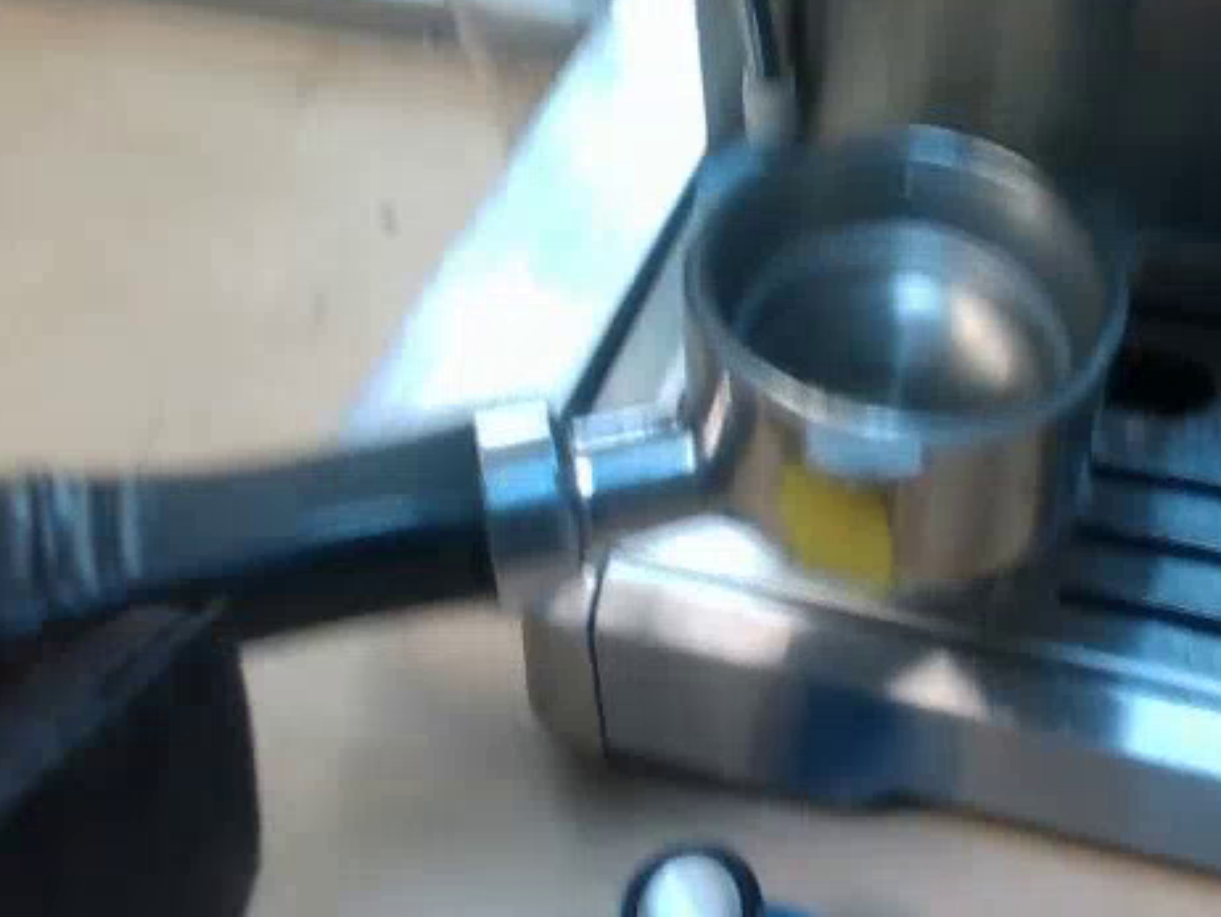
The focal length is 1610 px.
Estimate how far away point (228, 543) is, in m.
0.22
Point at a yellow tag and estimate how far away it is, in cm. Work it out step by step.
Position in the image: (836, 521)
Edges: (781, 511), (891, 539)
Apparent span = √((891 - 781)² + (539 - 511)²) = 114 px
Physical span ≈ 1.6 cm
Depth = focal length · physical span / apparent span = 1610 · 1.6 / 114 = 22.6 cm
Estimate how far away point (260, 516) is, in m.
0.23
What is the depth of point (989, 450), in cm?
21.8
